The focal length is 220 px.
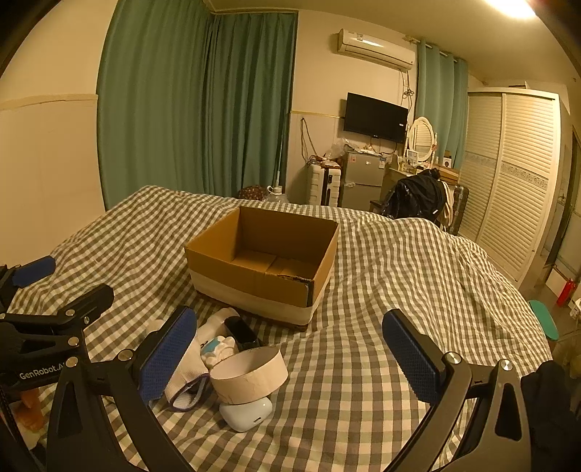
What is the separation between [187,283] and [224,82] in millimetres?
2422

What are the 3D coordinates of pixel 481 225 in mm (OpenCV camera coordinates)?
(2216, -212, 1883)

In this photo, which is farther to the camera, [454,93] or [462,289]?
[454,93]

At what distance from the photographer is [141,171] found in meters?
1.12

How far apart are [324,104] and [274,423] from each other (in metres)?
2.51

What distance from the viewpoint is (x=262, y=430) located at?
15.2 centimetres

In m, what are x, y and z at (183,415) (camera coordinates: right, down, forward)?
(-0.113, 0.182, 0.164)

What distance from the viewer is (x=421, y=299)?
0.34 meters

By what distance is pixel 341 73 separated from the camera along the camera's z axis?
6.061ft

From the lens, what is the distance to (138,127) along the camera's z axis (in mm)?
978

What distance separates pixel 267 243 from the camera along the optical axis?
50.4 centimetres

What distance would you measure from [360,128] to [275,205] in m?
1.93

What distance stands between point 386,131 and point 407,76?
2.749ft

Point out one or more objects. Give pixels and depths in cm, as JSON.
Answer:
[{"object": "tape roll", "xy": [251, 374], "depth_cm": 18.0}, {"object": "earbud case", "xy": [247, 414], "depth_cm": 16.2}, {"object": "box", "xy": [265, 261], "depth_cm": 49.3}]

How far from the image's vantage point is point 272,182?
2474 mm

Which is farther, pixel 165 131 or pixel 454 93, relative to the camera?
pixel 454 93

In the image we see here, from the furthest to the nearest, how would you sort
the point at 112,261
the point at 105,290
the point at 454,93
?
the point at 454,93
the point at 112,261
the point at 105,290

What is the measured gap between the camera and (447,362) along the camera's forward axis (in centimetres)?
5.9
